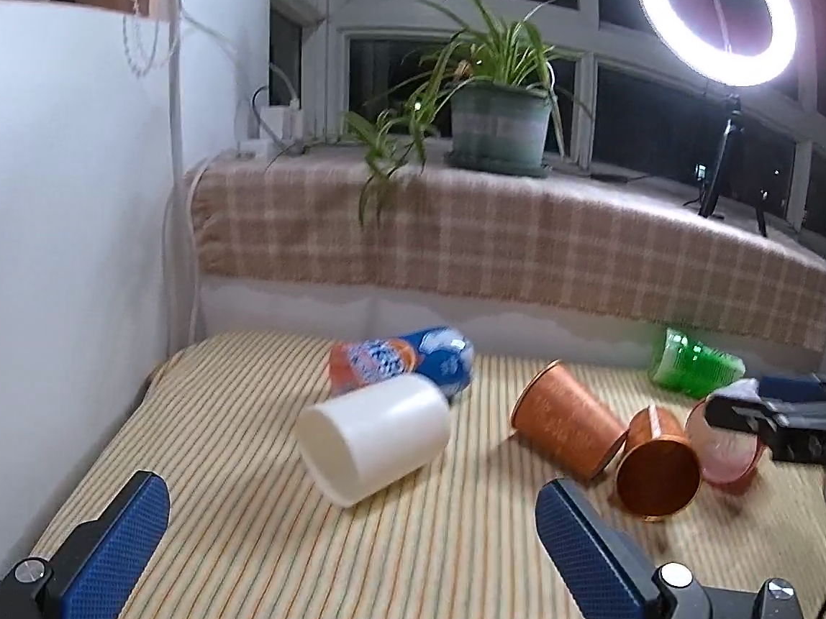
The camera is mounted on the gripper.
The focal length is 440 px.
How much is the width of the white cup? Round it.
7 centimetres

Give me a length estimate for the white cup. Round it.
11 centimetres

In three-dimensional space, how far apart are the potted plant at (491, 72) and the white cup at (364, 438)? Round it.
47 centimetres

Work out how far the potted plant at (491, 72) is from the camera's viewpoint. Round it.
45 centimetres

